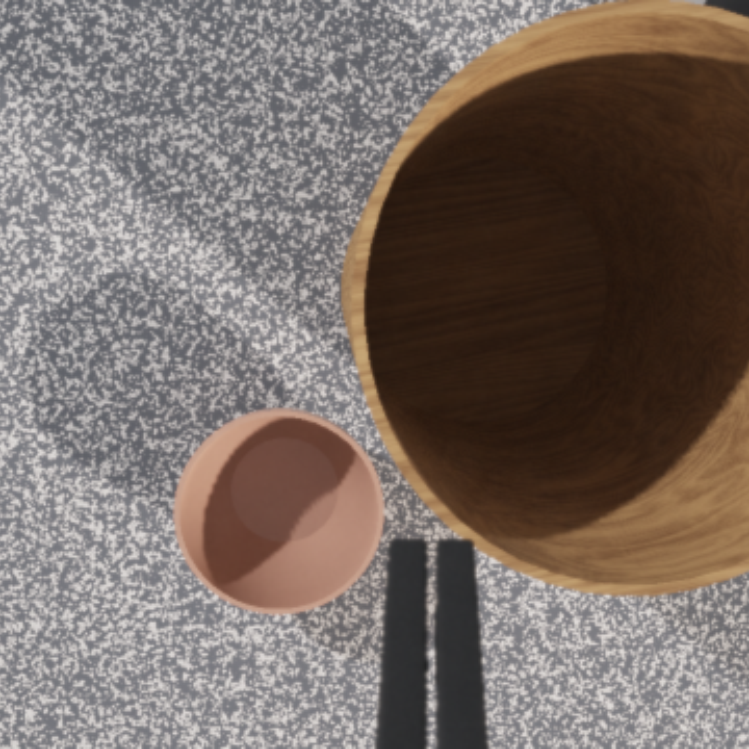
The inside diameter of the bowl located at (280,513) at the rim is 85 mm.
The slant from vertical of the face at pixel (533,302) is 90 deg.
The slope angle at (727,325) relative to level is 90 deg.
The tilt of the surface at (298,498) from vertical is 90 deg.
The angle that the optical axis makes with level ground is 83 deg.
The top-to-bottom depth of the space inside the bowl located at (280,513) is 44 mm.
